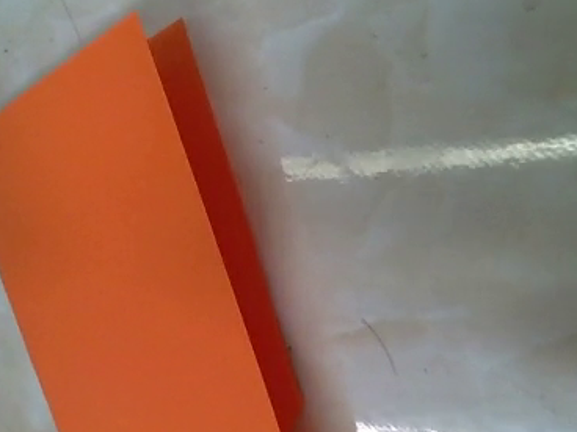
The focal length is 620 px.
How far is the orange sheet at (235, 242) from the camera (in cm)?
14.9
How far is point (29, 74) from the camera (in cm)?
17.9
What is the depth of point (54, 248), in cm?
17.6
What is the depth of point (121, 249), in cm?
16.0
